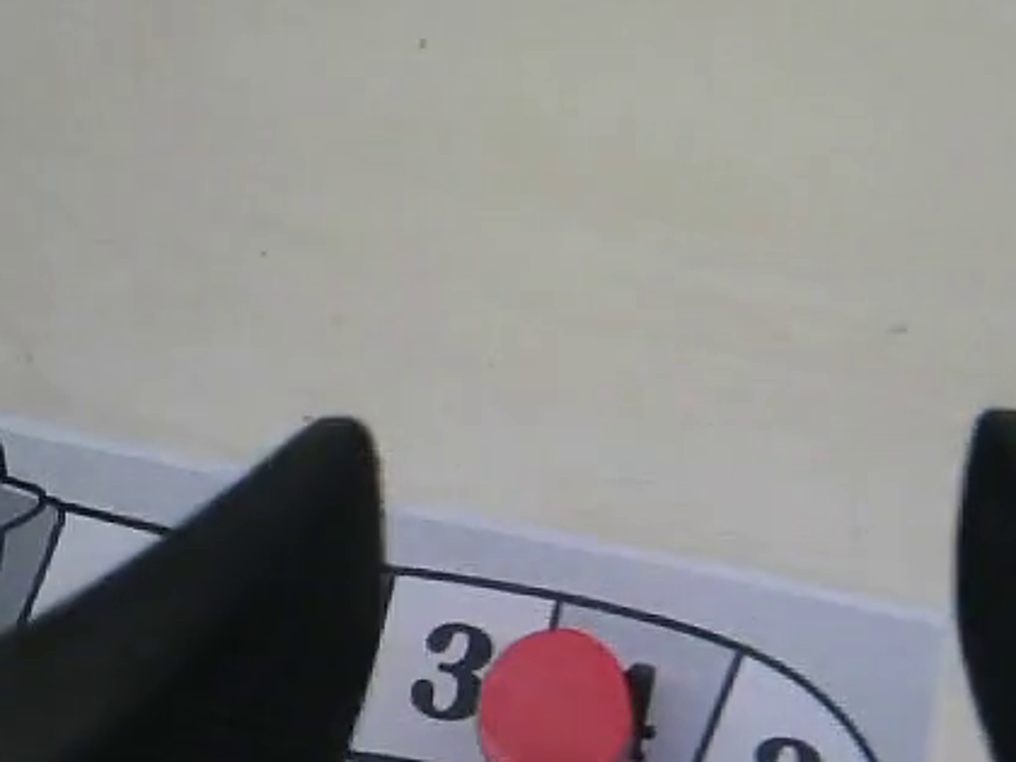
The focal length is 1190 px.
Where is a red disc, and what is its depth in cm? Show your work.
Location: (557, 714)
Edges: (477, 714), (632, 714)
Apparent span = 632 - 477 = 155 px
Actual span: about 3.3 cm
Distance = focal length * actual span / apparent span = 1190 * 3.3 / 155 = 25.3 cm
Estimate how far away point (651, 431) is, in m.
0.331
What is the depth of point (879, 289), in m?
0.347
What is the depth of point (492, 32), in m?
0.386
